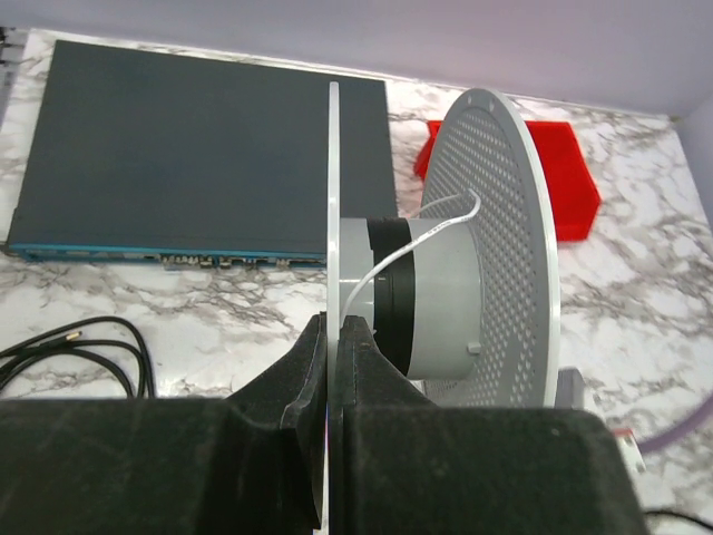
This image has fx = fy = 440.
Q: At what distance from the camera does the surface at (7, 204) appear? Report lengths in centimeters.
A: approx. 51.8 cm
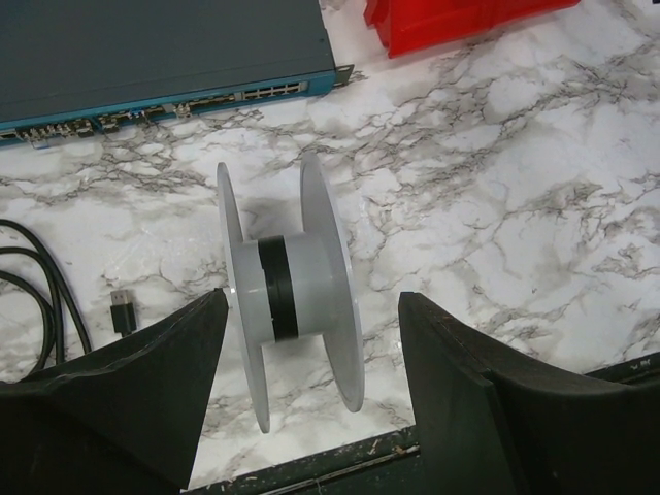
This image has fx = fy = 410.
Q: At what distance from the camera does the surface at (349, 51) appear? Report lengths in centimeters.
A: approx. 43.9 cm
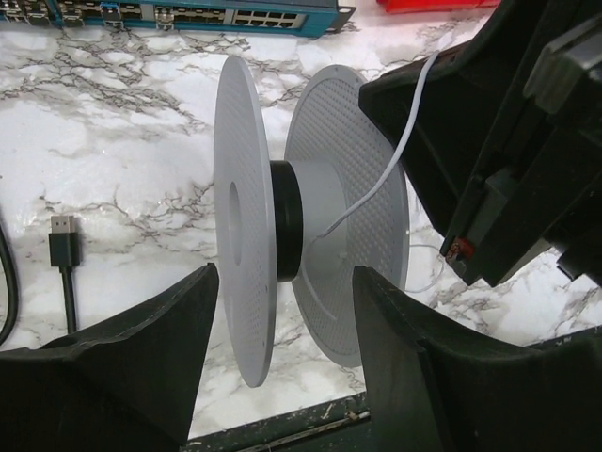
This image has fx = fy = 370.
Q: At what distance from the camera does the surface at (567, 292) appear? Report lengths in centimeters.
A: approx. 47.5 cm
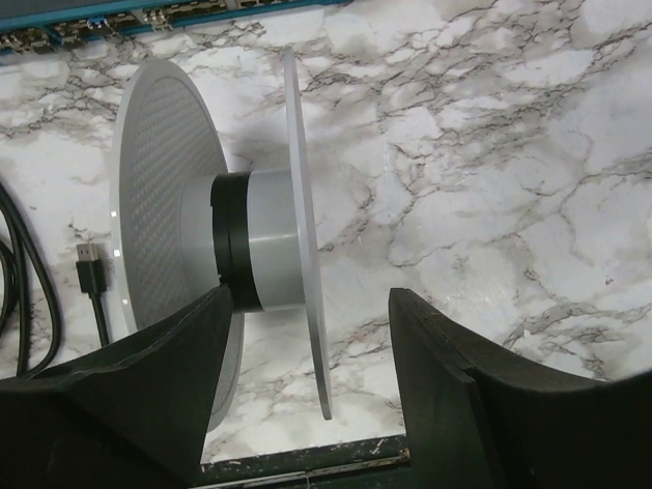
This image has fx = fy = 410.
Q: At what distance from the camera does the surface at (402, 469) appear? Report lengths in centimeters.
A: approx. 35.6 cm
